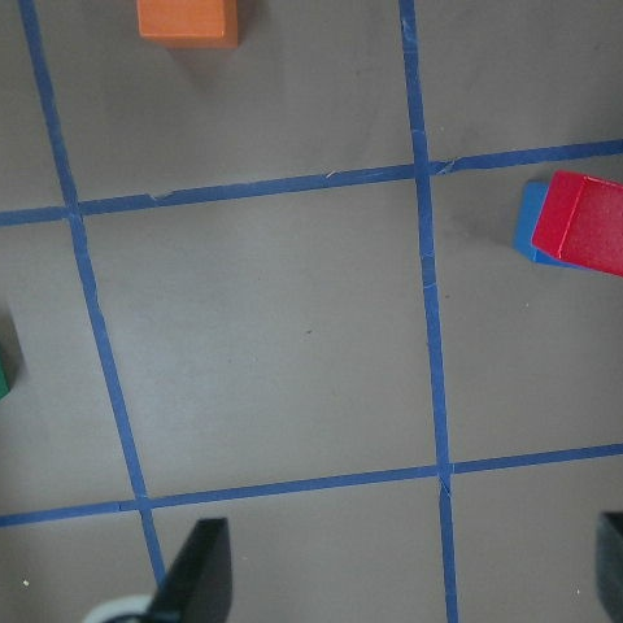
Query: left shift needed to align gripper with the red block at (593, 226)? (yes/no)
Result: No
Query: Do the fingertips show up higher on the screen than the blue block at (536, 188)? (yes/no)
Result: No
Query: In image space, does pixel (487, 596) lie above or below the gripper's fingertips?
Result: Below
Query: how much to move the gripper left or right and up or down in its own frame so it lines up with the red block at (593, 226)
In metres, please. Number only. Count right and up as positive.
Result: (0.117, 0.085)
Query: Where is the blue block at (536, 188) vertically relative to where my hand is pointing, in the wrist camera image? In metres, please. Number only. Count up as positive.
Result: 0.112
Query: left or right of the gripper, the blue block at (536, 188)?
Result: right
